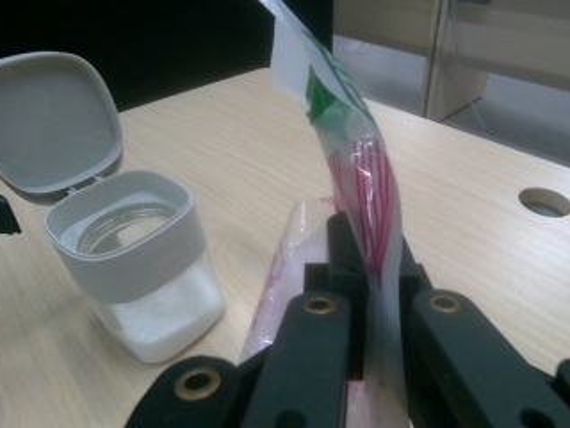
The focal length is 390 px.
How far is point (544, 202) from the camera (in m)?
0.39
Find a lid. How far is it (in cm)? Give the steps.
Location: (32, 100)
Edges: (10, 57), (74, 186)
Size in the image = √((74 - 10)² + (186 - 57)²) = 144 px
True size ≈ 7.7 cm
Depth = focal length × true size / size in the image = 390 × 7.7 / 144 = 20.9 cm
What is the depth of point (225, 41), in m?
0.96
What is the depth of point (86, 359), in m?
0.27
